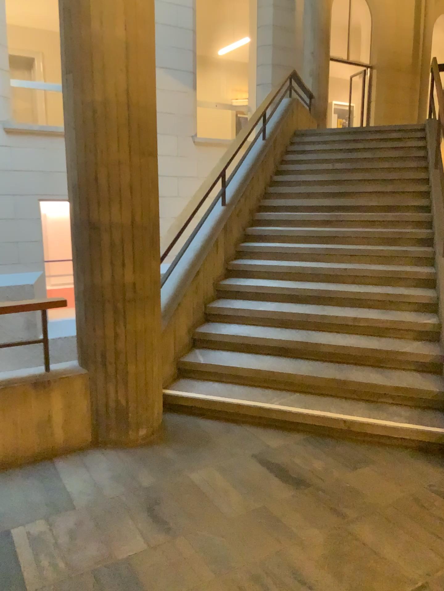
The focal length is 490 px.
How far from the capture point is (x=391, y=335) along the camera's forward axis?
12.8 ft

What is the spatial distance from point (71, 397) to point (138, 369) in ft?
1.45

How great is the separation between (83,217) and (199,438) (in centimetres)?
158

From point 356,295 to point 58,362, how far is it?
2.57 metres

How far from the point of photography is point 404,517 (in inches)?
94.6

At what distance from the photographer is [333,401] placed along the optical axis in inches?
136

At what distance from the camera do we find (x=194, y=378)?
378 centimetres

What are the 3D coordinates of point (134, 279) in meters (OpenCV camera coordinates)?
(-0.52, -0.06, 2.96)

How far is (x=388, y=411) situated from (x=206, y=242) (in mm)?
2149

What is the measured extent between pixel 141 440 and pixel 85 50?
2312 mm

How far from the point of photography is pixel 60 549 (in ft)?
7.17

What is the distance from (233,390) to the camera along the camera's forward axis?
12.0 feet

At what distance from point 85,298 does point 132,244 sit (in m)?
0.44

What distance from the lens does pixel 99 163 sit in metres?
2.81

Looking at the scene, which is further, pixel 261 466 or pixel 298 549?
pixel 261 466

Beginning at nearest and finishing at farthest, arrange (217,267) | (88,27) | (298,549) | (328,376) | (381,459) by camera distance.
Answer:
(298,549) < (88,27) < (381,459) < (328,376) < (217,267)

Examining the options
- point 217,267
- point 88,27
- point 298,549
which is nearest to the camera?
point 298,549

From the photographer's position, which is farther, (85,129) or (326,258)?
(326,258)

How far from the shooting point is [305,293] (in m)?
4.44

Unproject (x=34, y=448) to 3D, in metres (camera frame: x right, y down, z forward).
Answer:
(-1.11, 0.94, 2.93)

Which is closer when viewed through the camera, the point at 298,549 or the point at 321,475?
the point at 298,549

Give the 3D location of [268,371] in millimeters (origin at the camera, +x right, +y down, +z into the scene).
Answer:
(359, 630, 3762)

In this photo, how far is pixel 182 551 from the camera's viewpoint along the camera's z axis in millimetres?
2162
